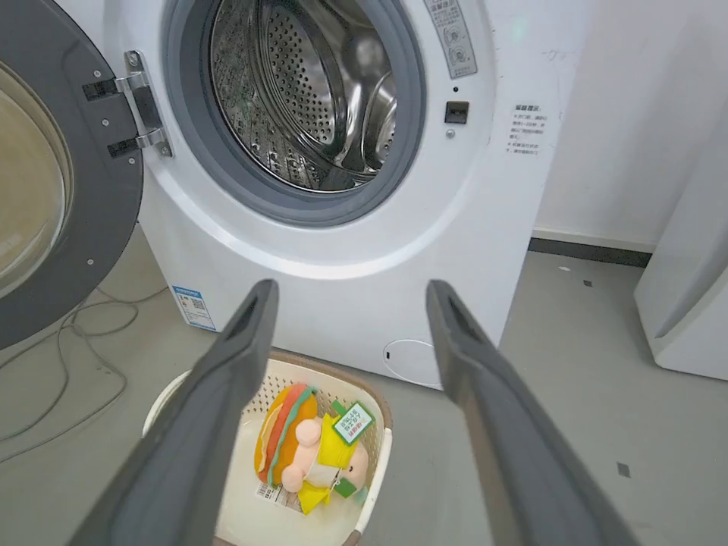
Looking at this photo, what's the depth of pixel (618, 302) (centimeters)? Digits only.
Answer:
85.4
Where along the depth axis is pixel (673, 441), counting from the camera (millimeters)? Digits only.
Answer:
603
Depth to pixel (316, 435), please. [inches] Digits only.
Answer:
19.9
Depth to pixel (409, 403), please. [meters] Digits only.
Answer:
0.669
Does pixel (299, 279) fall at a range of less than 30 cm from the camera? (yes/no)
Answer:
No
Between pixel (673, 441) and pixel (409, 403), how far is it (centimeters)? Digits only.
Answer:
42.4
